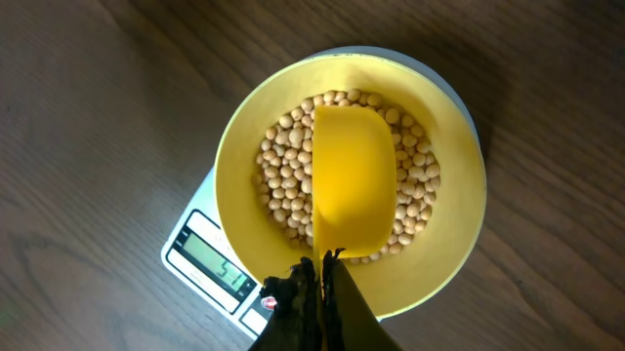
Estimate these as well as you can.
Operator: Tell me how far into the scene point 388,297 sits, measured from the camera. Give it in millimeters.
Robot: roughly 150 mm
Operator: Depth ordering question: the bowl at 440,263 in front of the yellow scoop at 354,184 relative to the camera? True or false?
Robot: false
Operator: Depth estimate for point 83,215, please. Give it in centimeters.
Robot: roughly 27 cm
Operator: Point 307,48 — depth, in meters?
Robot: roughly 0.21 m
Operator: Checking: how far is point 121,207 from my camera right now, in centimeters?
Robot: roughly 26 cm
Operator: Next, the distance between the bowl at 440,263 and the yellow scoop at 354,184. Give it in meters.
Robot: roughly 0.06 m
